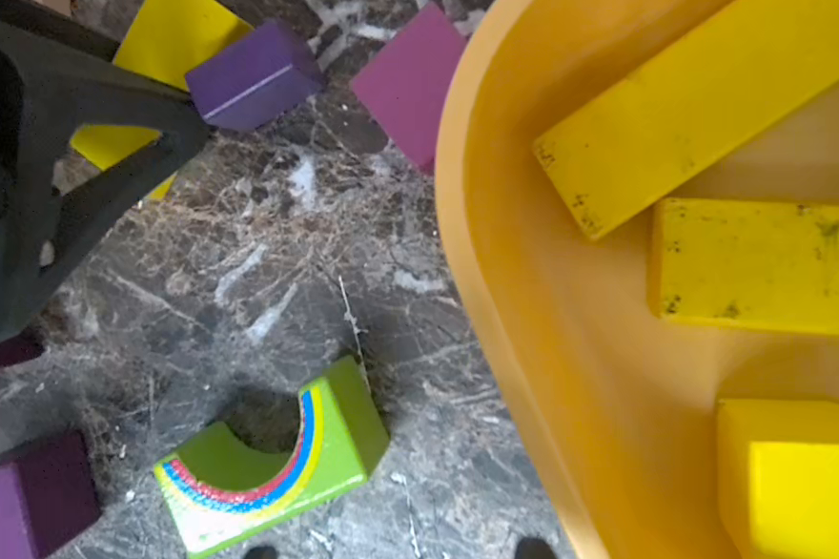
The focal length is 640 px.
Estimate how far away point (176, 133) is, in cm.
18.5
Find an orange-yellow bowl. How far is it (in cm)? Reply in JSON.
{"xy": [475, 238], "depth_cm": 12.8}
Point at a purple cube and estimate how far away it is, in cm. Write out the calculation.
Location: (257, 74)
Endpoints: (201, 115), (307, 47)
Size in the image = √((307 - 201)² + (115 - 47)²) = 126 px
Real size ≈ 3.4 cm
Distance from the camera = focal length · real size / size in the image = 640 · 3.4 / 126 = 17.3 cm
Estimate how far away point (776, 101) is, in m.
0.16
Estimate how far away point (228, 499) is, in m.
0.18
